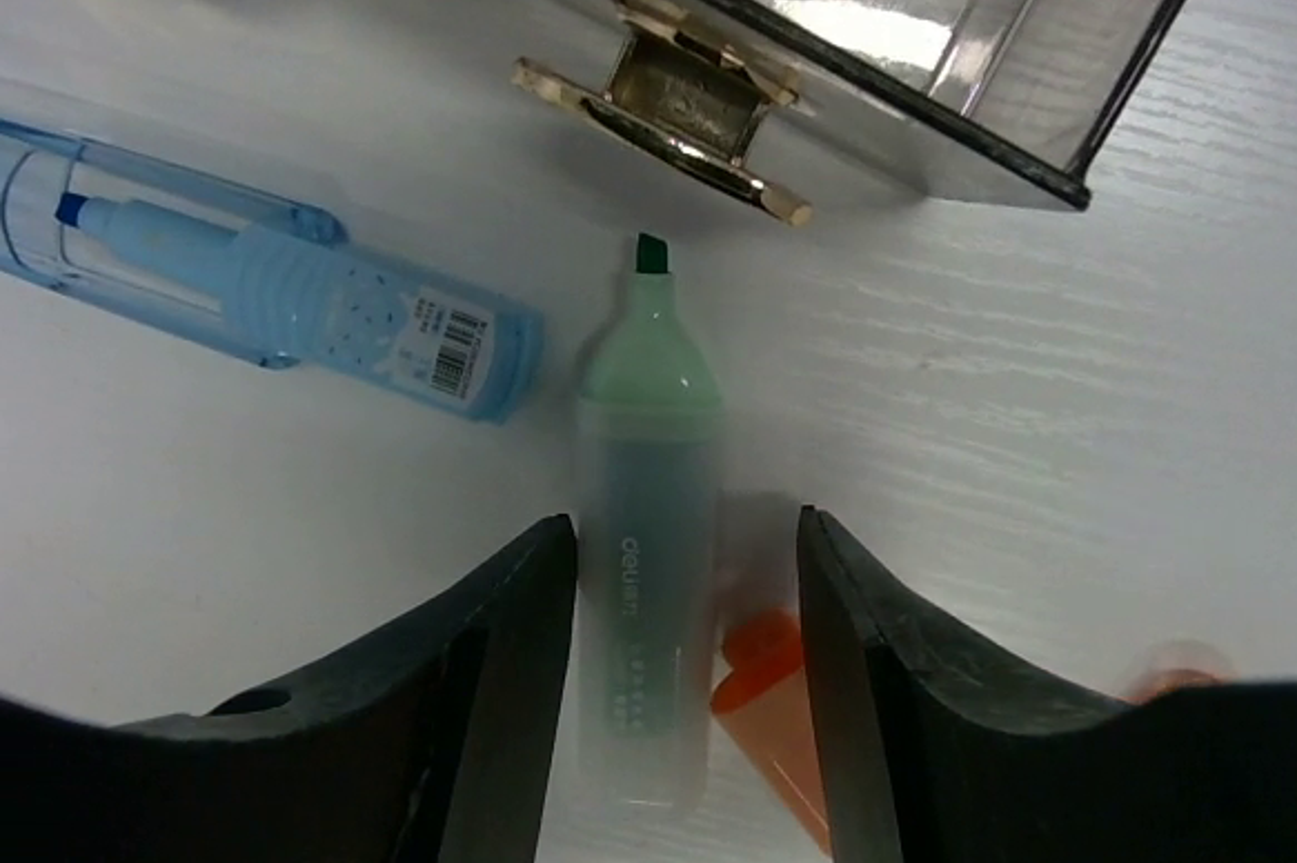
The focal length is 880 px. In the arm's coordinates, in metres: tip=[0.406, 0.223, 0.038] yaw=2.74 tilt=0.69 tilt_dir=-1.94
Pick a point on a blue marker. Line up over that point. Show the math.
Blue marker: at (268, 279)
Where the gripper would land: (685, 531)
Offset right in the picture ≈ -0.064 m
Offset up in the picture ≈ 0.043 m
Picture right, in the arm's axes = (cos(yaw), sin(yaw)) = (cos(2.74), sin(2.74)) = (-0.920, 0.391)
Picture up, in the arm's axes = (-sin(yaw), cos(yaw)) = (-0.391, -0.920)
Move = offset right × picture right + offset up × picture up = -0.064 × (-0.920, 0.391) + 0.043 × (-0.391, -0.920) = (0.042, -0.065) m
Goal = tip + move = (0.406, 0.223) + (0.042, -0.065) = (0.448, 0.158) m
Distance to move = √(0.042² + (-0.065)²) = 0.077 m
Lined up to begin with (within 0.02 m)? 0.077 ≥ 0.02, so no
